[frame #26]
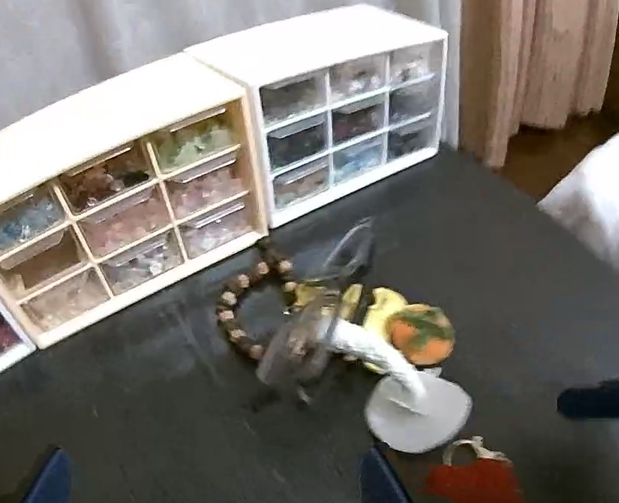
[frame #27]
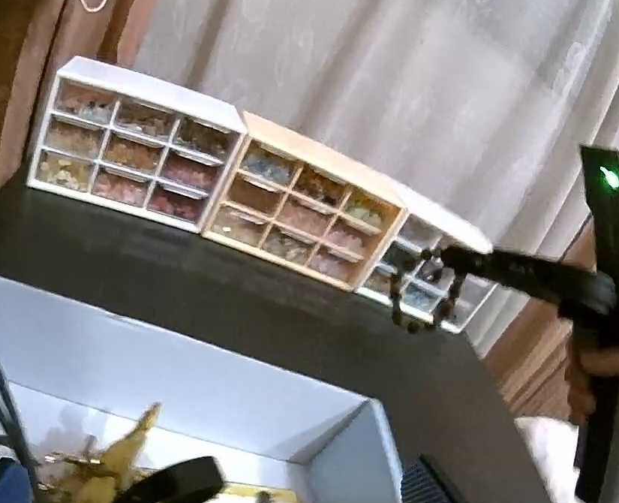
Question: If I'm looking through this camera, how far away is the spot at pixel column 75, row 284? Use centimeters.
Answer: 30.4

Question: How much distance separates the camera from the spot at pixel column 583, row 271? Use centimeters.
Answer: 23.1

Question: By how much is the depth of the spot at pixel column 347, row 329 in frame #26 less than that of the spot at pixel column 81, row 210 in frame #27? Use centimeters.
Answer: 17.2

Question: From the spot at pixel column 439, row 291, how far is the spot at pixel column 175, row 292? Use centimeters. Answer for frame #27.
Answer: 34.2

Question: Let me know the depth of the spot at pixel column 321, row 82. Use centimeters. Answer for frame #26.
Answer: 30.0

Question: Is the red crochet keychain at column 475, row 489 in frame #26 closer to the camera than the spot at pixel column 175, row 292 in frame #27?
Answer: Yes.

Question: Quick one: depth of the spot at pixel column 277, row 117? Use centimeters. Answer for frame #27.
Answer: 96.4

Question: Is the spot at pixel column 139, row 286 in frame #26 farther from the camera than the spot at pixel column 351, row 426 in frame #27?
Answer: Yes.

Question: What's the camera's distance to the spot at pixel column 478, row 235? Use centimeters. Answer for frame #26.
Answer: 33.7

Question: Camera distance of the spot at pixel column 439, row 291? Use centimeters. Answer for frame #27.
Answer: 56.7

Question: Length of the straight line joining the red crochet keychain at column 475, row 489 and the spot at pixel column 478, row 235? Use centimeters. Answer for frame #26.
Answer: 20.3

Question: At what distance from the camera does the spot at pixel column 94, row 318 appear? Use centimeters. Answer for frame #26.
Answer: 28.4

